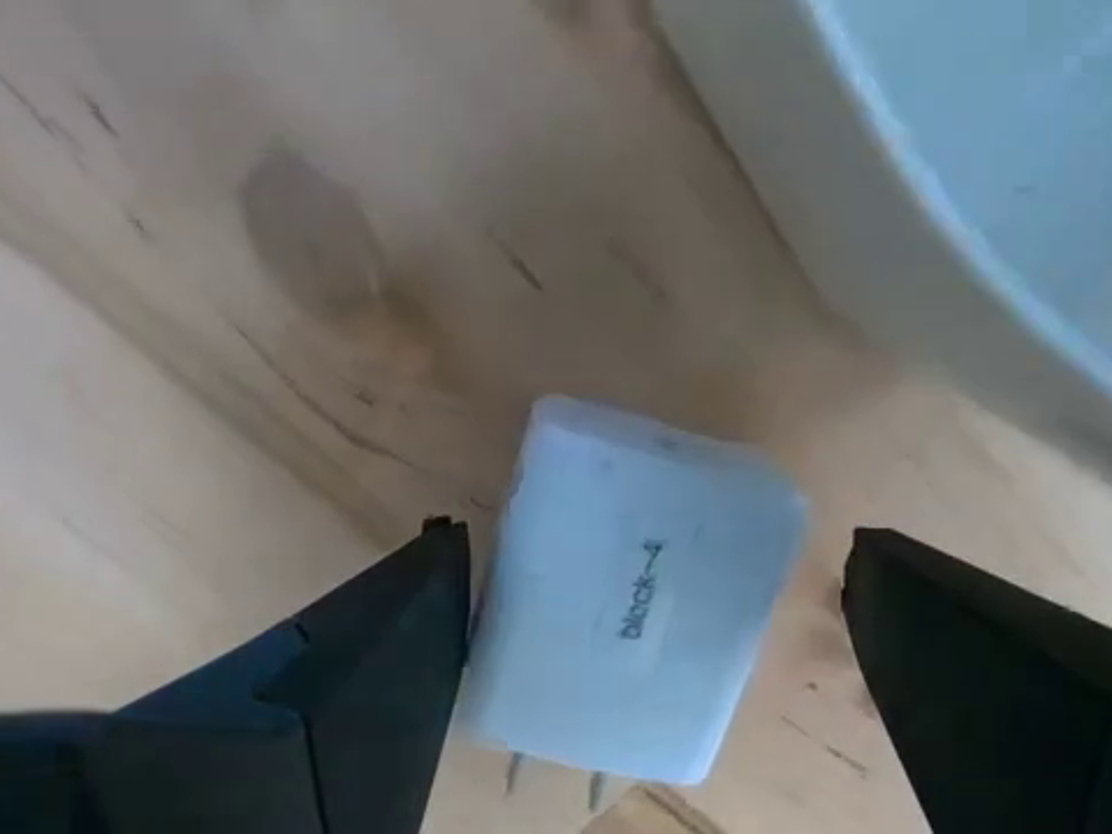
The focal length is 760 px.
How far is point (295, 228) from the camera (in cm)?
10.7
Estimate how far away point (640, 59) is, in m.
0.11
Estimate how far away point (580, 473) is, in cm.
9.6
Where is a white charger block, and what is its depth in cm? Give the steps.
Position in the image: (631, 589)
Endpoints: (484, 571), (758, 652)
Apparent size = √((758 − 484)² + (652 − 571)²) = 286 px
Real size ≈ 3.9 cm
Depth = focal length × real size / apparent size = 760 × 3.9 / 286 = 10.4 cm
